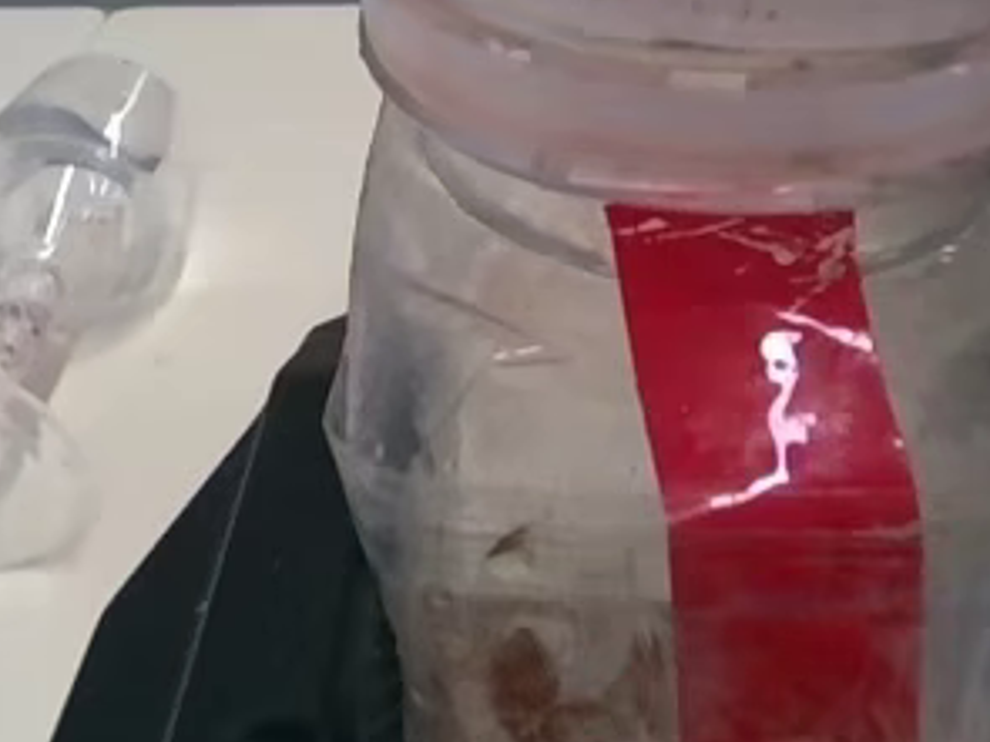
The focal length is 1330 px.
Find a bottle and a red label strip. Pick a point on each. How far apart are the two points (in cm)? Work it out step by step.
Bottle: at (743, 434), depth ≈ 5.9 cm
Red label strip: at (790, 491), depth ≈ 5.7 cm
Difference in the image plane ≈ 0.3 cm
Depth difference = 5.9 − 5.7 = 0.2 cm
Total distance = √(difference in the image plane² + depth difference²) = √(0.3² + 0.2²) = 0.4 cm
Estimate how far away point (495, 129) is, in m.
0.061
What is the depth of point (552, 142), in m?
0.060
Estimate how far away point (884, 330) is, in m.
0.061
